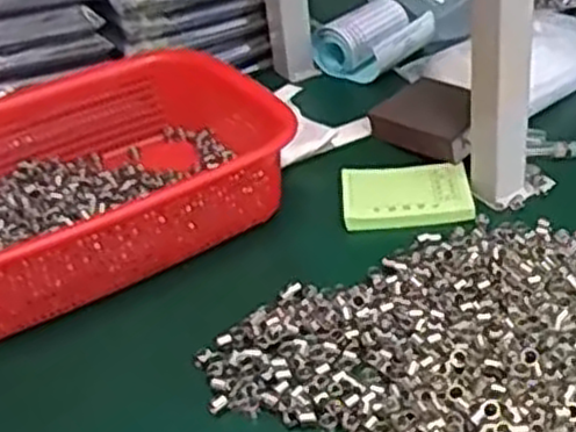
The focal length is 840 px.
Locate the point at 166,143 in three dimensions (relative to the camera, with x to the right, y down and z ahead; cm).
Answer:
(-10.0, -6.0, 74.5)

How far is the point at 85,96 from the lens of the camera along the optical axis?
715 millimetres

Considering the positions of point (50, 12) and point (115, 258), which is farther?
point (50, 12)

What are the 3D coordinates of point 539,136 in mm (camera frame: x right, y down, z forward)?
(209, -66, 681)

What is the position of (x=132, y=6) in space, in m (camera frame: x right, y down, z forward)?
(-0.131, -0.181, 0.777)

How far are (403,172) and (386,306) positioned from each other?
16.6 centimetres

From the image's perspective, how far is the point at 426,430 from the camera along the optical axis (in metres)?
0.437

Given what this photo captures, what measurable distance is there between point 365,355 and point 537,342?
102 millimetres

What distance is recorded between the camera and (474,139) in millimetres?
643

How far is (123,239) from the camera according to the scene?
0.562 m

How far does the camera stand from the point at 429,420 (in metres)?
0.442

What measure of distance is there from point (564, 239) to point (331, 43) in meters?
0.381

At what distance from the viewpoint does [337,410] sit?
468mm

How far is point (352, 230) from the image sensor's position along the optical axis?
2.041 ft

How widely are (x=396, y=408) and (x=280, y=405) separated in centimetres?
6.7

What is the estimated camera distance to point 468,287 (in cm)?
52.7

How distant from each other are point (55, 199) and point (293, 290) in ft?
0.628

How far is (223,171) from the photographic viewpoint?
56.7 cm

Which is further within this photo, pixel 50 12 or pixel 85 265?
pixel 50 12

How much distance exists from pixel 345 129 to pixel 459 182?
0.132 meters
